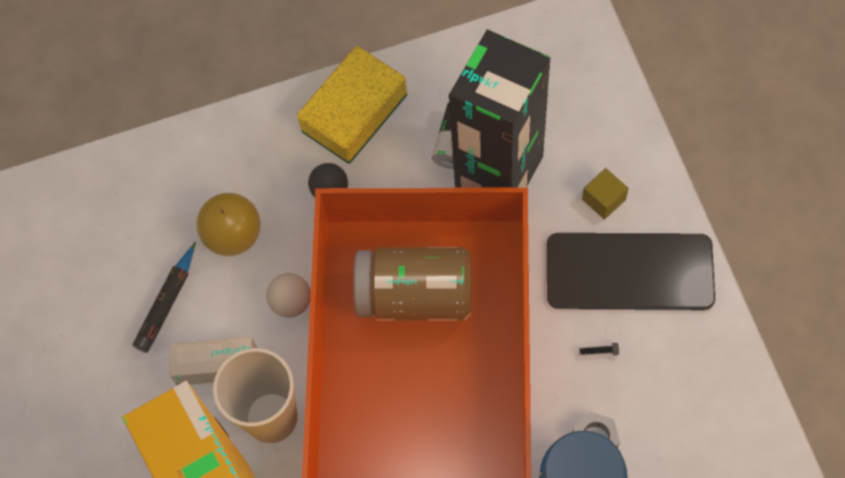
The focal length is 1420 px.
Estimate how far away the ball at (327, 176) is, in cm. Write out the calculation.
Real size ≈ 3.7 cm
Endpoints: (308, 182), (345, 172)
Size in pixels = √((345 - 308)² + (182 - 172)²) = 38 px
Depth = focal length × real size / size in pixels = 1420 × 3.7 / 38 = 138.3 cm
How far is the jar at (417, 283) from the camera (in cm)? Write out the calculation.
Real size ≈ 10.8 cm
Endpoints: (354, 283), (470, 283)
Size in pixels = 470 - 354 = 116 px
Depth = focal length × real size / size in pixels = 1420 × 10.8 / 116 = 132.2 cm
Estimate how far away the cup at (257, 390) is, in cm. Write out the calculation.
Real size ≈ 8.7 cm
Endpoints: (222, 365), (297, 419)
Size in pixels = √((297 - 222)² + (419 - 365)²) = 92 px
Depth = focal length × real size / size in pixels = 1420 × 8.7 / 92 = 134.3 cm
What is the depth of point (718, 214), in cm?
204.6
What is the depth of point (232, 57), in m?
2.181
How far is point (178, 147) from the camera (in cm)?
144.3
